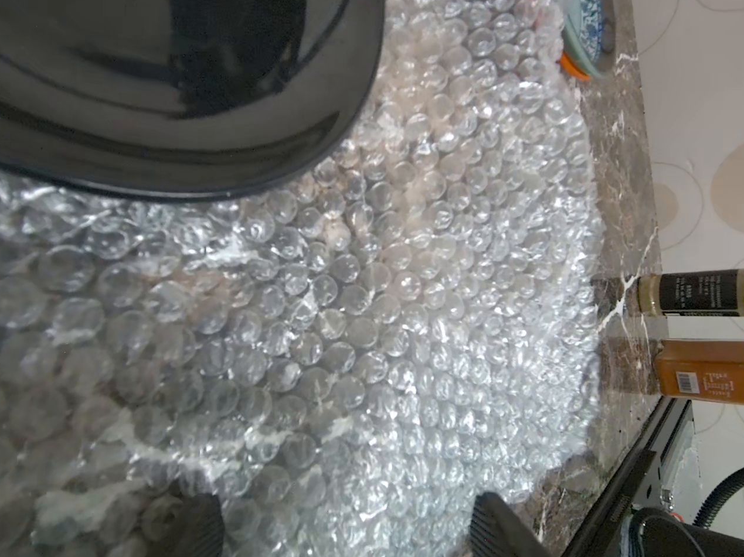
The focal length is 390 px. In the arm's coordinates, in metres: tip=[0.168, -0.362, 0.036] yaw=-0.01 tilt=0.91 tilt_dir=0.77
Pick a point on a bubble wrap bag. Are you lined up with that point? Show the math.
Bubble wrap bag: pixel (318, 349)
Going straight down, the gripper lands at: (284, 487)
Error right in the picture ≈ 0.012 m
Error up in the picture ≈ 0.036 m
Picture right, in the arm's axes = (cos(yaw), sin(yaw)) = (cos(-0.01), sin(-0.01)) = (1.000, -0.010)
Picture up, in the arm's axes = (-sin(yaw), cos(yaw)) = (0.010, 1.000)
Move = error right × picture right + error up × picture up = 0.012 × (1.000, -0.010) + 0.036 × (0.010, 1.000) = (0.012, 0.036) m
Target = tip + move = (0.168, -0.362) + (0.012, 0.036) = (0.180, -0.326) m
Distance to move = √(0.012² + 0.036²) = 0.038 m
Lined up (within 0.02 m)? 0.038 ≥ 0.02, so no
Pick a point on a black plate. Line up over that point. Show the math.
Black plate: pixel (37, 89)
Going straight down, the gripper lands at: (284, 487)
Error right in the picture ≈ -0.063 m
Error up in the picture ≈ 0.086 m
Picture right, in the arm's axes = (cos(yaw), sin(yaw)) = (cos(-0.01), sin(-0.01)) = (1.000, -0.010)
Picture up, in the arm's axes = (-sin(yaw), cos(yaw)) = (0.010, 1.000)
Move = error right × picture right + error up × picture up = -0.063 × (1.000, -0.010) + 0.086 × (0.010, 1.000) = (-0.062, 0.087) m
Target = tip + move = (0.168, -0.362) + (-0.062, 0.087) = (0.106, -0.275) m
Distance to move = √((-0.062)² + 0.087²) = 0.107 m
Lined up before the move (within 0.02 m)? 0.107 ≥ 0.02, so no
